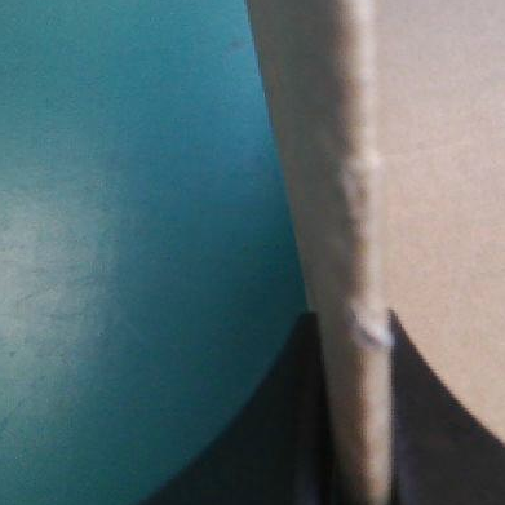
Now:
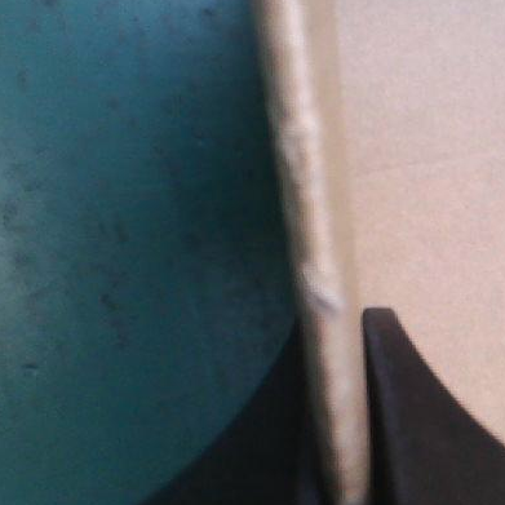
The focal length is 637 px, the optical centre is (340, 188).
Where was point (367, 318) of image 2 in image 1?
on the gripper
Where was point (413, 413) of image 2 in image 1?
on the gripper
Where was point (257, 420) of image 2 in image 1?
on the gripper
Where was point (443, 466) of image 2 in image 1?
on the gripper
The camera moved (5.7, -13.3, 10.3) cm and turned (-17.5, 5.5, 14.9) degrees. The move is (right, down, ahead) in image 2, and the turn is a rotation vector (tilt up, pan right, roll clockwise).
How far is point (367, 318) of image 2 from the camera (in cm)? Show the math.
Same point in image 1: it moves with the camera, so can't triangulate
Depth ≈ 11.1 cm
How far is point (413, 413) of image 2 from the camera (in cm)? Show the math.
Same point in image 1: it moves with the camera, so can't triangulate
Depth ≈ 8.1 cm
